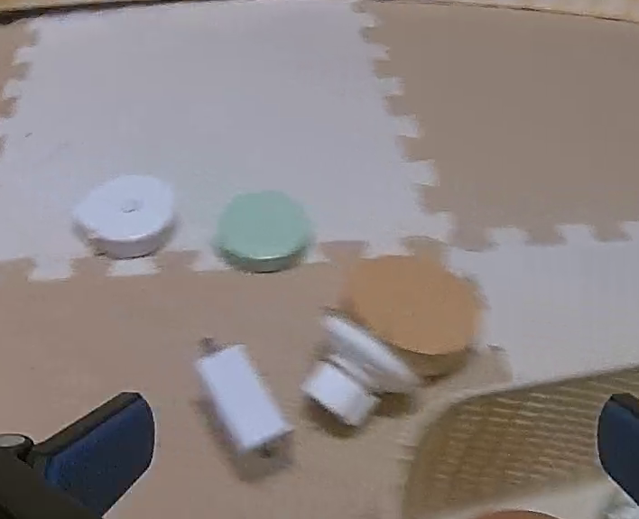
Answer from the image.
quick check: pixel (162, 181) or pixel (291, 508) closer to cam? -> Pixel (291, 508)
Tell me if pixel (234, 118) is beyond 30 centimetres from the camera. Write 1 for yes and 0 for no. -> 1
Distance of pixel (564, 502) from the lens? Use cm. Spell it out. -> Twenty-eight centimetres
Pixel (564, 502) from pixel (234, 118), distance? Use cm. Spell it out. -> Thirty-two centimetres
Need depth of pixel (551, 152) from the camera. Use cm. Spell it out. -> Forty-five centimetres
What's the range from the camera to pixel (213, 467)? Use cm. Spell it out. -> Twenty-nine centimetres
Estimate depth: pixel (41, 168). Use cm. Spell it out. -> Forty-one centimetres
